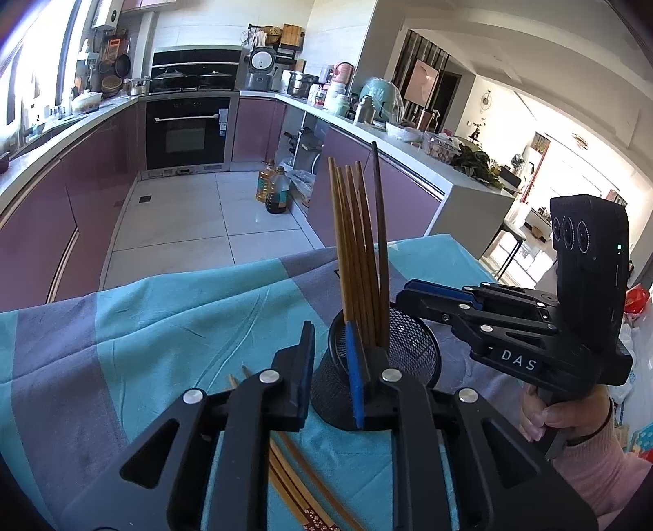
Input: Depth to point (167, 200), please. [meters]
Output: The camera is 1.614 m from point (167, 200).
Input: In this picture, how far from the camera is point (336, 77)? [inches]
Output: Depth: 55.1 in.
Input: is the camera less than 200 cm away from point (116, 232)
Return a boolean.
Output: True
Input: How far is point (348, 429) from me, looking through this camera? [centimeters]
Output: Maybe 19.8 cm.
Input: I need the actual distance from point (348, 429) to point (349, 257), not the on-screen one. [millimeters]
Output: 163 mm or so.
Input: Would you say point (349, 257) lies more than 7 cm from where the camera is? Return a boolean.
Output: True
